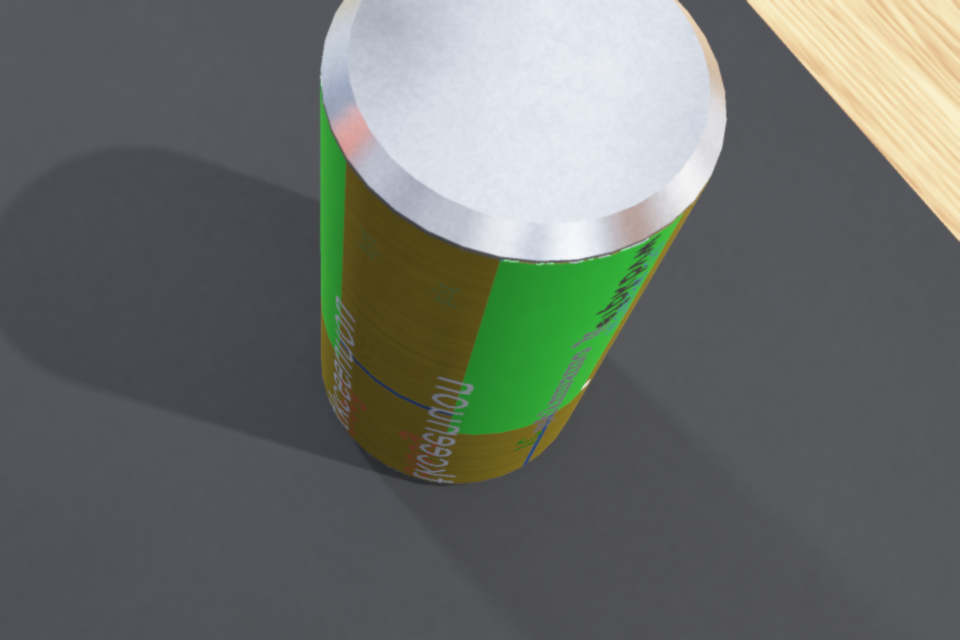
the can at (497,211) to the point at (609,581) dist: 5.2 inches
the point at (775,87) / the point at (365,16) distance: 7.8 inches
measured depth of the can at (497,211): 6.3 inches
